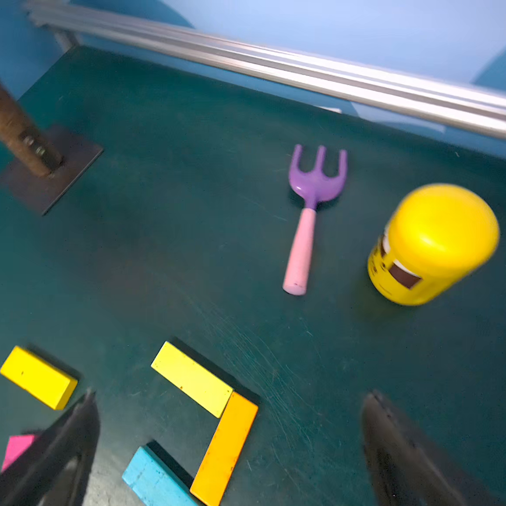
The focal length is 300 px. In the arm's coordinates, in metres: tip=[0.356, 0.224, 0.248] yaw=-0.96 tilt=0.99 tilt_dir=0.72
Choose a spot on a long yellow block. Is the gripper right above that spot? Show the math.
Long yellow block: at (210, 484)
Where the gripper would land: (259, 430)
Offset right in the image ≈ -0.046 m
Offset up in the image ≈ -0.042 m
Image right, in the arm's axes = (cos(yaw), sin(yaw)) = (cos(-0.96), sin(-0.96)) = (0.574, -0.819)
Image up, in the arm's axes = (-sin(yaw), cos(yaw)) = (0.819, 0.574)
Move = offset right · image right + offset up · image up = -0.046 · (0.574, -0.819) + (-0.042) · (0.819, 0.574) = (-0.061, 0.014) m
New position = tip + move = (0.356, 0.224) + (-0.061, 0.014) = (0.295, 0.238) m
Distance to move = √((-0.061)² + 0.014²) = 0.063 m
Lined up (within 0.02 m)? 0.063 ≥ 0.02, so no
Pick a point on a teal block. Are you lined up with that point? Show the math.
Teal block: at (149, 477)
Where the gripper would land: (259, 430)
Offset right in the image ≈ -0.106 m
Offset up in the image ≈ -0.038 m
Image right, in the arm's axes = (cos(yaw), sin(yaw)) = (cos(-0.96), sin(-0.96)) = (0.574, -0.819)
Image up, in the arm's axes = (-sin(yaw), cos(yaw)) = (0.819, 0.574)
Move = offset right · image right + offset up · image up = -0.106 · (0.574, -0.819) + (-0.038) · (0.819, 0.574) = (-0.092, 0.065) m
New position = tip + move = (0.356, 0.224) + (-0.092, 0.065) = (0.264, 0.289) m
Distance to move = √((-0.092)² + 0.065²) = 0.113 m
Lined up (within 0.02 m)? 0.113 ≥ 0.02, so no
